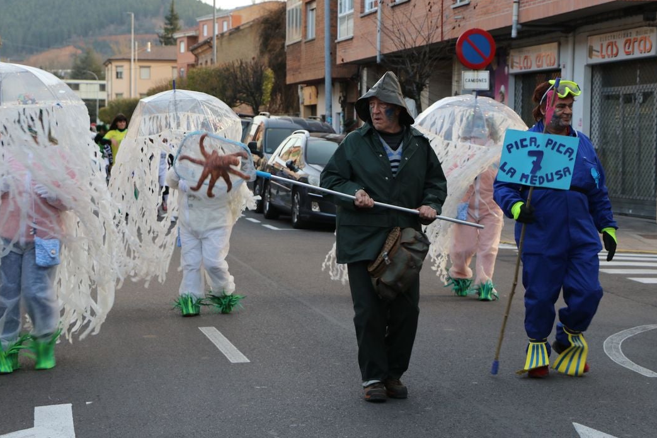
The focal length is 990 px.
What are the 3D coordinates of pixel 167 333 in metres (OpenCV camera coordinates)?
(-1.31, 0.93, 8.08)

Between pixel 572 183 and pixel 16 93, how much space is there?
3.69 m

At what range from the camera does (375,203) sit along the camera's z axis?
5738mm

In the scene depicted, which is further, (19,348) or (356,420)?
(19,348)

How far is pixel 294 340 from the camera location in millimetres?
7756

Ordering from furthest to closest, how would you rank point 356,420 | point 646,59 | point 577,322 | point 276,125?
point 276,125
point 646,59
point 577,322
point 356,420

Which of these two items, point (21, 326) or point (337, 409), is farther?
point (21, 326)

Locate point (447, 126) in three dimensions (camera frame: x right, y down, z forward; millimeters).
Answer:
(1216, -949, 10131)

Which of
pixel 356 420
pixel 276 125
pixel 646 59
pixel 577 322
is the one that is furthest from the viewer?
pixel 276 125

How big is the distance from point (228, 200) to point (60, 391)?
3258 millimetres

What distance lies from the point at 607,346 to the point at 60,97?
14.7ft

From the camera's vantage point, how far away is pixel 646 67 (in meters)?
19.0

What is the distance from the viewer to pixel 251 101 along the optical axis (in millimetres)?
48352

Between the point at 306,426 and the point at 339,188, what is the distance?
142 cm

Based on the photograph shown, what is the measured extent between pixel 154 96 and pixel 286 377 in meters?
4.33

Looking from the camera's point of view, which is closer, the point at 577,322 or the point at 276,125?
the point at 577,322

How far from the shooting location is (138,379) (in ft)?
21.0

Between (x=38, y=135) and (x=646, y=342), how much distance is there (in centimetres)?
491

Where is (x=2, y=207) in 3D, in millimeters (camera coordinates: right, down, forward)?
(-2140, -77, 6487)

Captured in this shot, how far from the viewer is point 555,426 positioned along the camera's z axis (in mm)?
5352

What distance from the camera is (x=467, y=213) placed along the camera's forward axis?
32.5 feet

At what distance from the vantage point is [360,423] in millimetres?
5373

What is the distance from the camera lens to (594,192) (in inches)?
254
